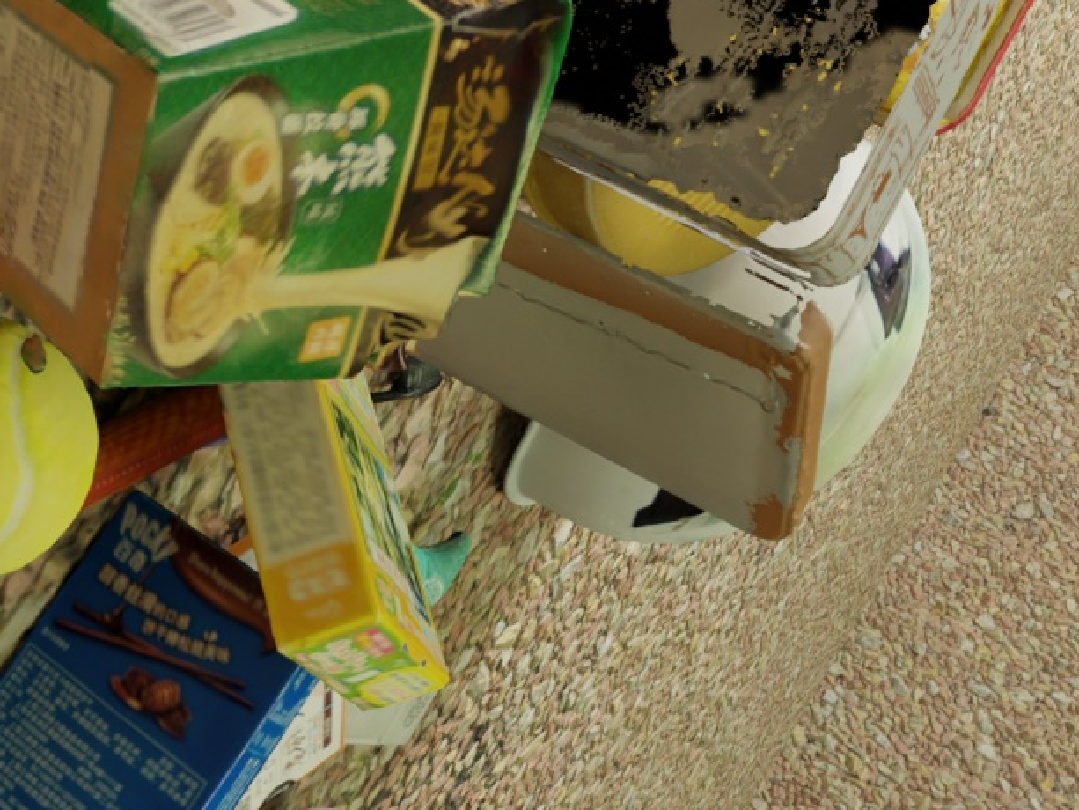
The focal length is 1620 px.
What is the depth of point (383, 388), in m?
0.596
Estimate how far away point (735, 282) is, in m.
0.743
